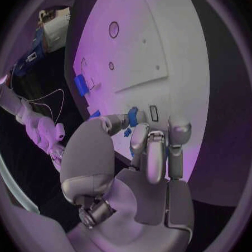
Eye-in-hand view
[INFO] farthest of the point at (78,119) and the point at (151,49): the point at (78,119)
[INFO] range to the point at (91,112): 0.330 metres
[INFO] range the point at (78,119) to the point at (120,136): 0.542 metres
